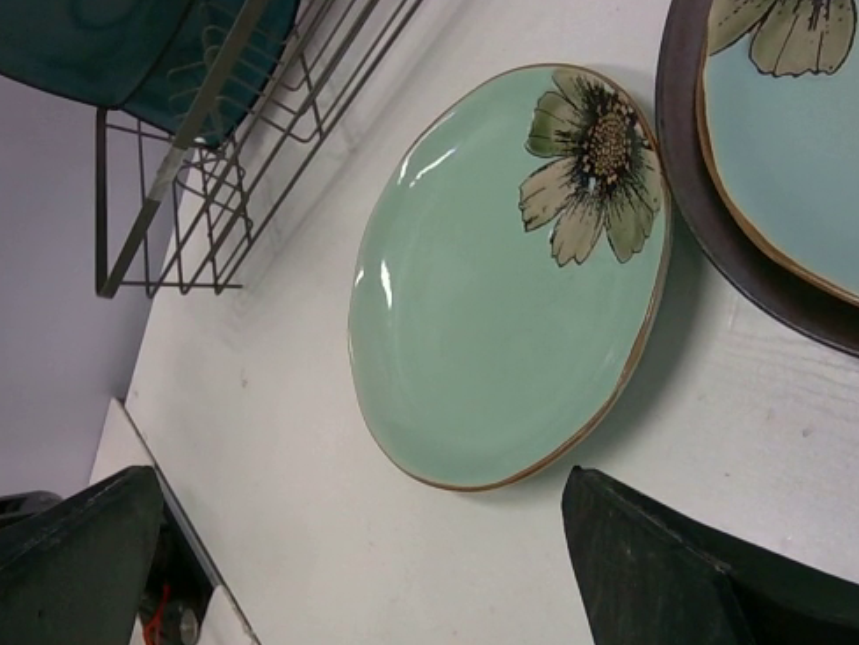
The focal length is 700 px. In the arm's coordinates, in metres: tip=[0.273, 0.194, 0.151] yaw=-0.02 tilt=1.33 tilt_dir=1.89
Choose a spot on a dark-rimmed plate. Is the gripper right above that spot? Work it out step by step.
Dark-rimmed plate: pixel (782, 296)
Going straight down, the gripper lands at: (713, 521)
Error right in the image ≈ 0.045 m
Error up in the image ≈ 0.058 m
Image right, in the arm's axes = (cos(yaw), sin(yaw)) = (cos(-0.02), sin(-0.02)) = (1.000, -0.020)
Image up, in the arm's axes = (-sin(yaw), cos(yaw)) = (0.020, 1.000)
Move = error right × image right + error up × image up = 0.045 × (1.000, -0.020) + 0.058 × (0.020, 1.000) = (0.046, 0.057) m
New position = tip + move = (0.273, 0.194) + (0.046, 0.057) = (0.319, 0.251) m
Distance to move = √(0.046² + 0.057²) = 0.073 m
Lined up (within 0.02 m)? 0.073 ≥ 0.02, so no
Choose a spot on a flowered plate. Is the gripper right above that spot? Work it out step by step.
Flowered plate: pixel (513, 252)
Going straight down, the gripper lands at: (713, 521)
Error right in the image ≈ -0.074 m
Error up in the image ≈ 0.132 m
Image right, in the arm's axes = (cos(yaw), sin(yaw)) = (cos(-0.02), sin(-0.02)) = (1.000, -0.020)
Image up, in the arm's axes = (-sin(yaw), cos(yaw)) = (0.020, 1.000)
Move = error right × image right + error up × image up = -0.074 × (1.000, -0.020) + 0.132 × (0.020, 1.000) = (-0.071, 0.133) m
New position = tip + move = (0.273, 0.194) + (-0.071, 0.133) = (0.202, 0.327) m
Distance to move = √((-0.071)² + 0.133²) = 0.151 m
Lined up (within 0.02 m)? 0.151 ≥ 0.02, so no
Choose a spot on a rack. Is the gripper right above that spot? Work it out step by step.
Rack: pixel (357, 6)
Going straight down, the gripper lands at: (713, 521)
Error right in the image ≈ -0.193 m
Error up in the image ≈ 0.376 m
Image right, in the arm's axes = (cos(yaw), sin(yaw)) = (cos(-0.02), sin(-0.02)) = (1.000, -0.020)
Image up, in the arm's axes = (-sin(yaw), cos(yaw)) = (0.020, 1.000)
Move = error right × image right + error up × image up = -0.193 × (1.000, -0.020) + 0.376 × (0.020, 1.000) = (-0.185, 0.380) m
New position = tip + move = (0.273, 0.194) + (-0.185, 0.380) = (0.088, 0.574) m
Distance to move = √((-0.185)² + 0.380²) = 0.423 m
Lined up (within 0.02 m)? 0.423 ≥ 0.02, so no
